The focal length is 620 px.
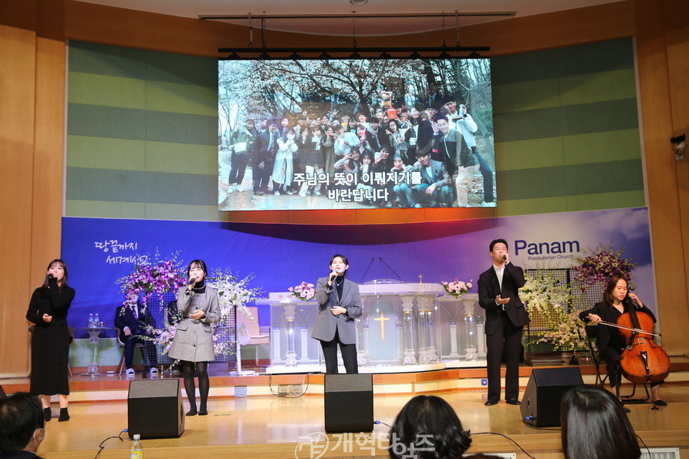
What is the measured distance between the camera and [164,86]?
9.34 meters

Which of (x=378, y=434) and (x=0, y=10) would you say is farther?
(x=0, y=10)

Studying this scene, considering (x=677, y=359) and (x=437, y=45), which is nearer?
(x=677, y=359)

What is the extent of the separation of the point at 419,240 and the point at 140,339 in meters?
4.49

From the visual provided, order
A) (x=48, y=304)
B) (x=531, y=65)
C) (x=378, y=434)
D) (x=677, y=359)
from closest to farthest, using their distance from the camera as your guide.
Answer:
(x=378, y=434)
(x=48, y=304)
(x=677, y=359)
(x=531, y=65)

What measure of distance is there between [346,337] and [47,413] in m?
2.76

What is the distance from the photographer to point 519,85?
31.5 ft

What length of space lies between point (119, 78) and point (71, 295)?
4463mm

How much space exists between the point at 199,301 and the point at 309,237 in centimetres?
437

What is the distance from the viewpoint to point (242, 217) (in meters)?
9.78

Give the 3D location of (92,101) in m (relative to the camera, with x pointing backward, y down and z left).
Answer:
(-8.87, -1.83, 3.60)

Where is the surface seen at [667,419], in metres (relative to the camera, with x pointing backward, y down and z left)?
(-4.87, 1.51, -2.56)

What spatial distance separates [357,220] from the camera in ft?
34.2

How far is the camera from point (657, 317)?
845 centimetres

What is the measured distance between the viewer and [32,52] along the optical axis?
8364mm

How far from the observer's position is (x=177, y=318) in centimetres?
757

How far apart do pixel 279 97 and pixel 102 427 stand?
5.36 m

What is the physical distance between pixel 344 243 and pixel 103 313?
3747mm

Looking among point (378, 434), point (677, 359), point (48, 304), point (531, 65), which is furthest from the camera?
point (531, 65)

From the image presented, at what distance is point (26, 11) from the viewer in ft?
27.4

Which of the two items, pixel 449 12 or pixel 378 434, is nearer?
pixel 378 434

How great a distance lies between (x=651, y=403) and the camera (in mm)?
5815

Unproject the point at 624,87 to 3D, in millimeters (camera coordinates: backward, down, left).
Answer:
(-9042, -2092, -4127)
